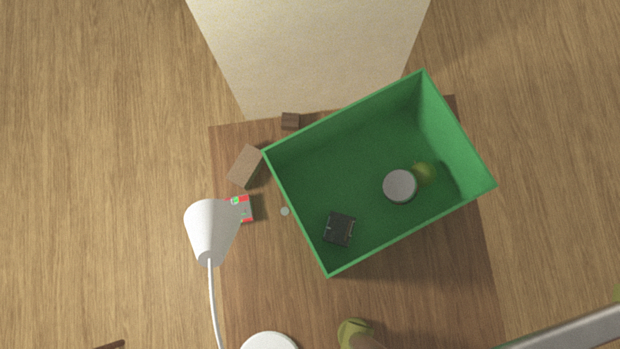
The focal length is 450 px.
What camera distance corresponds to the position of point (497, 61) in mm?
2148

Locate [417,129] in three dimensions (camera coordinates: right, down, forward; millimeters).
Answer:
(281, -118, 1186)

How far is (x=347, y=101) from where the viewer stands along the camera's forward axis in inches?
80.83

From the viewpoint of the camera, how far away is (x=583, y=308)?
1902mm

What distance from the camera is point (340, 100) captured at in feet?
6.649

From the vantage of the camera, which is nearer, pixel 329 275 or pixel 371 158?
pixel 329 275

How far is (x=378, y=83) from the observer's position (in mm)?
1898

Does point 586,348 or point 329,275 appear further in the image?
point 329,275

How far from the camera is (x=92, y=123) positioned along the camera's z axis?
2.143m

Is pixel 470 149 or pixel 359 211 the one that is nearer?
pixel 470 149

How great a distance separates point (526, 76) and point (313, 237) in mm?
1542

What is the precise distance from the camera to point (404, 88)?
1.045 metres

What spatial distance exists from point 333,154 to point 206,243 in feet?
1.805

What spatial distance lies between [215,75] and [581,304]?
1.909 meters

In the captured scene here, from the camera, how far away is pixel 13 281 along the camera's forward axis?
1998mm

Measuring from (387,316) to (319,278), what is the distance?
18.8 centimetres

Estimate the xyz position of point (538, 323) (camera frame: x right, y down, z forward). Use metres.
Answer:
(0.954, 0.622, 1.894)
